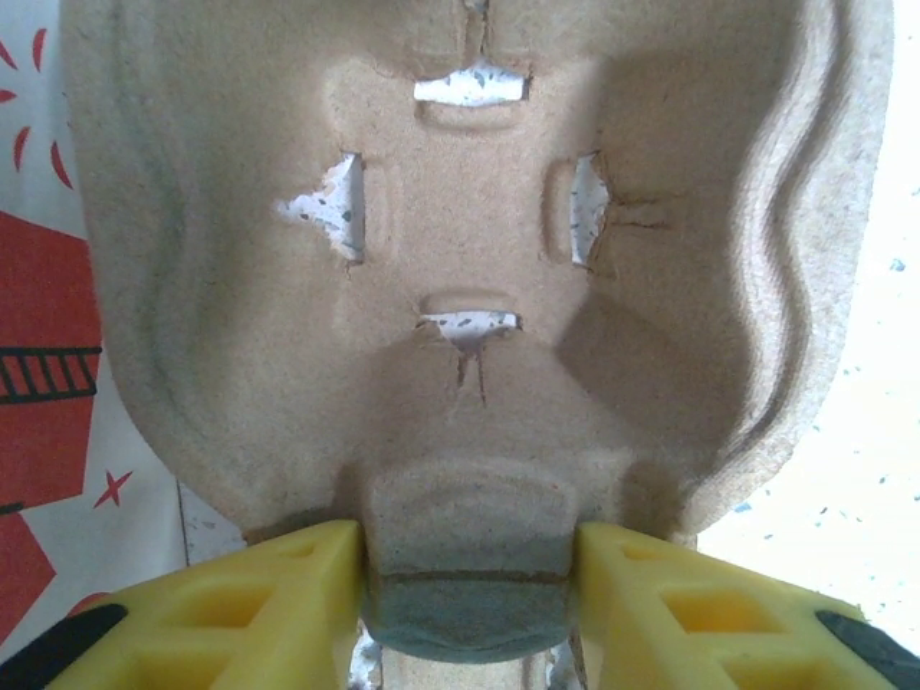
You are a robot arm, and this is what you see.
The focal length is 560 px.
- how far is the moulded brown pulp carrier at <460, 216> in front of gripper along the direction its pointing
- 4.7cm from the fingertips.
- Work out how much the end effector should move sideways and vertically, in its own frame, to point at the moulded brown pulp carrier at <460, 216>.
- It's 0.2cm to the left and 4.4cm up in the gripper's frame.
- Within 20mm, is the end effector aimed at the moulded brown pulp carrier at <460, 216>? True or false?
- false
